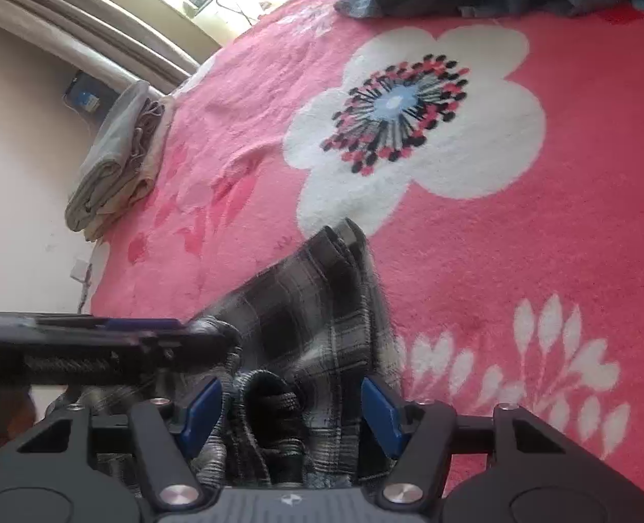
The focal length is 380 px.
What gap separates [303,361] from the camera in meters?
0.207

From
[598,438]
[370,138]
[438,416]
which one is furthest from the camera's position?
[370,138]

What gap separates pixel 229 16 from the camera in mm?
1798

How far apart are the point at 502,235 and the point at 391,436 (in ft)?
0.423

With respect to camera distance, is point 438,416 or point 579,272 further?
point 579,272

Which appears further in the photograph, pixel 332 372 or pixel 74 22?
pixel 74 22

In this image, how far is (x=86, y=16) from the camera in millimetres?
1094

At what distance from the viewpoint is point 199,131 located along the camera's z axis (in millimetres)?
522

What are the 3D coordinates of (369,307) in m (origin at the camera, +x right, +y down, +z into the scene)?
(0.026, 0.025, 0.204)

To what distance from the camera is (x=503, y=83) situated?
22.5 cm

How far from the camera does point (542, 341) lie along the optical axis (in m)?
0.145

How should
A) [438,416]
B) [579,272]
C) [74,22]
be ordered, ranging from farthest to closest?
1. [74,22]
2. [579,272]
3. [438,416]

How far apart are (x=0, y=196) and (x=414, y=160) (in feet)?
4.626

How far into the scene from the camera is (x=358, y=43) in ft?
1.191

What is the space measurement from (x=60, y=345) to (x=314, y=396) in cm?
13.0

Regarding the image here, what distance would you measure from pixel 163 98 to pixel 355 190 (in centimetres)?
55.4

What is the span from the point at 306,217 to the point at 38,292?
4.028 feet

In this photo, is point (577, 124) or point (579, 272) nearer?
point (579, 272)

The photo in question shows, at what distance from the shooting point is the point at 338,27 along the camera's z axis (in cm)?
40.6

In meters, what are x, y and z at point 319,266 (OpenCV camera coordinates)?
(-0.002, 0.003, 0.224)

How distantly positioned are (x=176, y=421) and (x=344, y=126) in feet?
0.904

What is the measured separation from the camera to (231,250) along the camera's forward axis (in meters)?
0.326

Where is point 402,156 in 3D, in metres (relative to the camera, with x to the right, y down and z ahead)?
(0.055, -0.071, 0.249)
